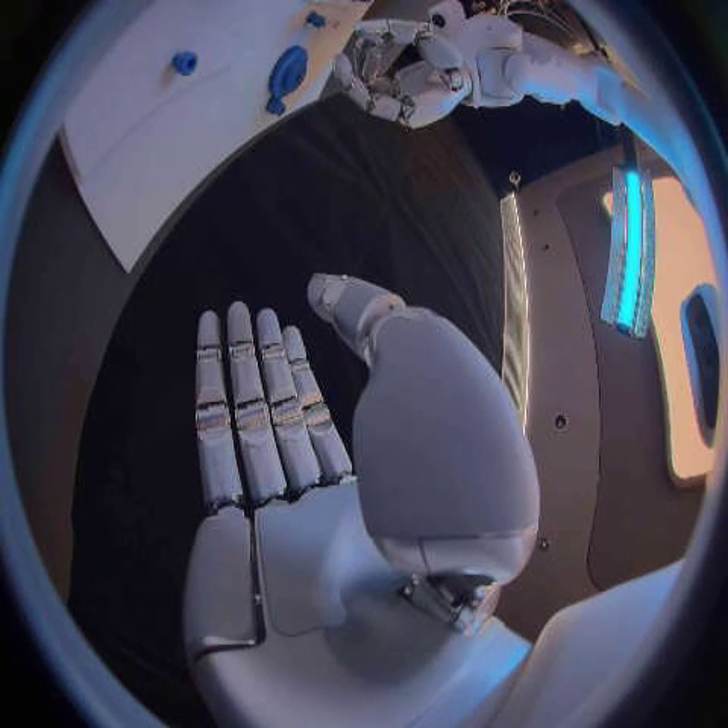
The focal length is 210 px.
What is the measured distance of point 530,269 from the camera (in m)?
1.453

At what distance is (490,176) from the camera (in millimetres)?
1610

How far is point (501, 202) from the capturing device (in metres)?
1.771

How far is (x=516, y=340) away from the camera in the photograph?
1.506 metres

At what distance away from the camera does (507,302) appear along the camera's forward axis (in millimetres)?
1631

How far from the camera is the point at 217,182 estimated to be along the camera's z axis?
175mm
